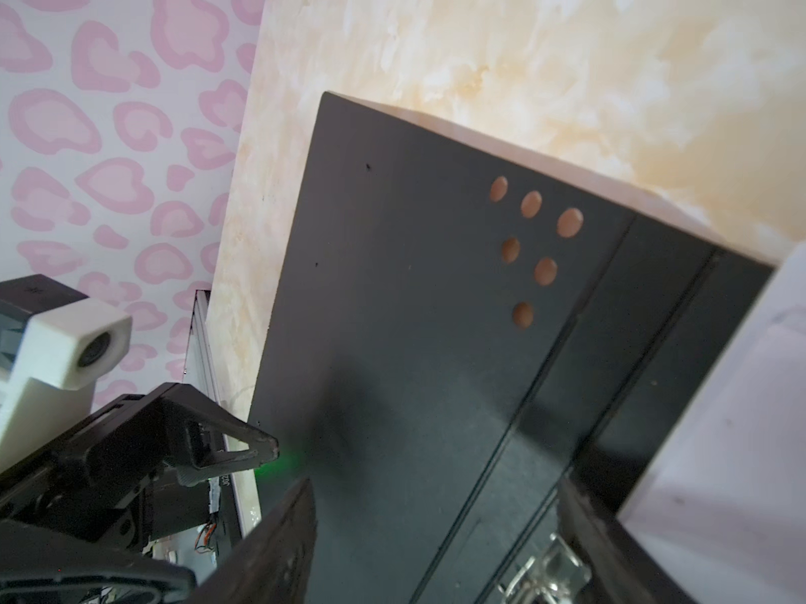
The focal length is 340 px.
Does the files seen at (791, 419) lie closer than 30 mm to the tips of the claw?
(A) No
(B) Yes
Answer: (A)
